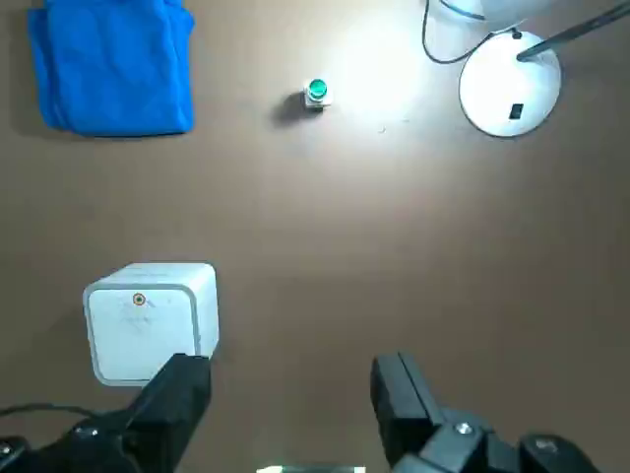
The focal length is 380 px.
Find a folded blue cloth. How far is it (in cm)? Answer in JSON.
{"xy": [109, 67], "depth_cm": 50.9}
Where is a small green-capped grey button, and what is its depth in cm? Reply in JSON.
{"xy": [316, 93], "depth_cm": 46.9}
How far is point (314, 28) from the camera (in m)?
0.53
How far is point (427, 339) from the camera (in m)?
0.63
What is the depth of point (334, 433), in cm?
67.3
